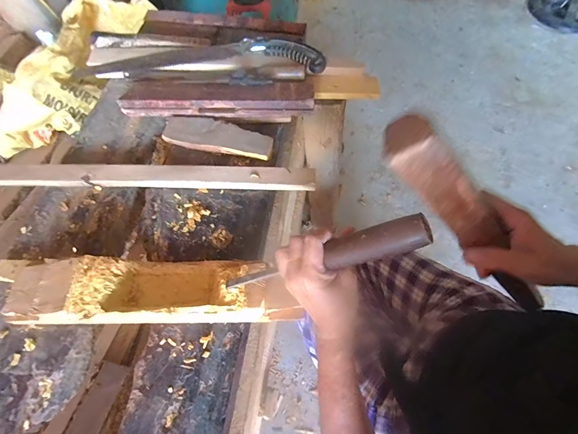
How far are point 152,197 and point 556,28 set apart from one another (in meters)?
2.423

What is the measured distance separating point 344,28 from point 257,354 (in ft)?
6.323

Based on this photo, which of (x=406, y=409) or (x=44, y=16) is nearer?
(x=406, y=409)

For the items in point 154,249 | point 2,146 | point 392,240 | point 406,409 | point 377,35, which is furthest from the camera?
point 377,35

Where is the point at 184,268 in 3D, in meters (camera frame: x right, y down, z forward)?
(-0.156, 0.076, 0.462)

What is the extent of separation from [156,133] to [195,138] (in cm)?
10.8

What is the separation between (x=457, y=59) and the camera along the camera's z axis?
5.578ft

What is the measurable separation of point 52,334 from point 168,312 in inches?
7.34

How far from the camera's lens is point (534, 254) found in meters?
0.297

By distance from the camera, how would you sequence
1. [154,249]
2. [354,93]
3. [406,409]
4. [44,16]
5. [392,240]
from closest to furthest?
1. [392,240]
2. [406,409]
3. [154,249]
4. [354,93]
5. [44,16]

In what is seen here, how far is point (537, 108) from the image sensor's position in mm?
1521

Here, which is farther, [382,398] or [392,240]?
[382,398]

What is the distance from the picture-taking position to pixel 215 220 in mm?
511

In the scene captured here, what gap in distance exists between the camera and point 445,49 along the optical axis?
1763mm

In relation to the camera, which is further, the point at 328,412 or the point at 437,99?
the point at 437,99

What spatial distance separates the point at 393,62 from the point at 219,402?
1792 millimetres

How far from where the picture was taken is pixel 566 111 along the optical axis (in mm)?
1504

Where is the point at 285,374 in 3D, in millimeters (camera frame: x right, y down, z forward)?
(-11, 513, 1012)

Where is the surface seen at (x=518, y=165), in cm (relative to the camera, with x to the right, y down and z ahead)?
(101.0, -22.4, 136.3)

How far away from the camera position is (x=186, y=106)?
573mm

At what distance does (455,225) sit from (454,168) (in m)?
0.073

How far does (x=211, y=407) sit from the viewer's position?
15.63 inches

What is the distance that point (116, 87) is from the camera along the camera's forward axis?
2.159ft
